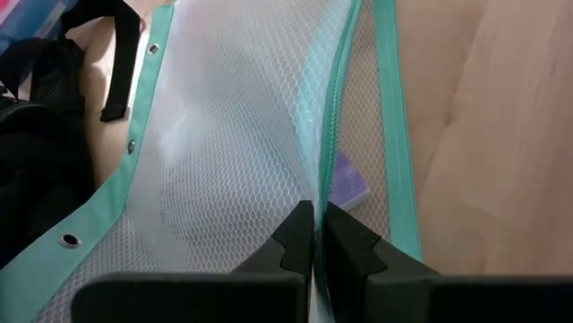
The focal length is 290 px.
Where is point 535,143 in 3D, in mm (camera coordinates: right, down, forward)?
(153, -13, 178)

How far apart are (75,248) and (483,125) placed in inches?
11.71

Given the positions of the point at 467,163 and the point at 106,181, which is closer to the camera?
the point at 467,163

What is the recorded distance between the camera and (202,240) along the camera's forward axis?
7.67 inches

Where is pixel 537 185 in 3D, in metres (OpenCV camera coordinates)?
(0.148, 0.013, 0.170)

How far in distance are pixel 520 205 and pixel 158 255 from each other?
23.9 cm

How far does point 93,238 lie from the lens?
8.49 inches

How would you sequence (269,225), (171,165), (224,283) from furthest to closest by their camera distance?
(171,165) → (269,225) → (224,283)

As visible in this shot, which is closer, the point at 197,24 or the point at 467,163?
the point at 467,163

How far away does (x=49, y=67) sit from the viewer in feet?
0.99

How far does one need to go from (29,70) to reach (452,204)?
401 mm

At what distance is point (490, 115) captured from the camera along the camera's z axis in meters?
0.19

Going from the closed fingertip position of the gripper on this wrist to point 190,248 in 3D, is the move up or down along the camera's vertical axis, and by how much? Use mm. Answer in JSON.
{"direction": "down", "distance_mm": 39}

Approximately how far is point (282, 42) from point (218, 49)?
2.44 inches

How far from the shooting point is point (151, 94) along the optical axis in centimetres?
27.0

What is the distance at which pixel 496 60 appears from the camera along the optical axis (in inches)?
7.94

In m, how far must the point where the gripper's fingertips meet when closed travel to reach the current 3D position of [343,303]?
0.04

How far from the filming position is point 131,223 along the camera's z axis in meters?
0.23

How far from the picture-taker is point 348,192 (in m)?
0.20

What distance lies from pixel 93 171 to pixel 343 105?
231 mm

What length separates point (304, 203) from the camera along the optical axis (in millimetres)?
102

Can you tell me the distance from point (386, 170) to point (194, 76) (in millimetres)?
172

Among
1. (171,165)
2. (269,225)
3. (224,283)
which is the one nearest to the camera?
(224,283)

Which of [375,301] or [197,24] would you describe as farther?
[197,24]

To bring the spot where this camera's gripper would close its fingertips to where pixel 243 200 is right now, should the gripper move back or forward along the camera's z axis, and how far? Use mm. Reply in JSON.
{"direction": "forward", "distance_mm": 76}

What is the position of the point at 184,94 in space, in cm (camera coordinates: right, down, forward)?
(-8.9, -5.9, 24.8)

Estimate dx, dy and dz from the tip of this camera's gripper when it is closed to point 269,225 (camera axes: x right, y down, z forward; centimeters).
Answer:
(-2.1, 1.8, 6.5)
